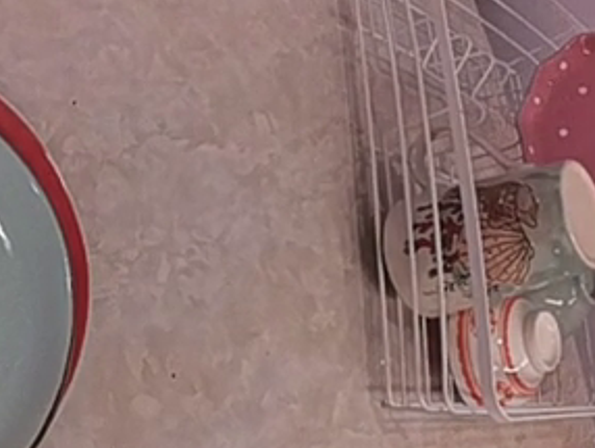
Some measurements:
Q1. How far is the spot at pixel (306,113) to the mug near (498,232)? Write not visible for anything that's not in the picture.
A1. 17.6 cm

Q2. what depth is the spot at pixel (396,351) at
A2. 54.5 cm

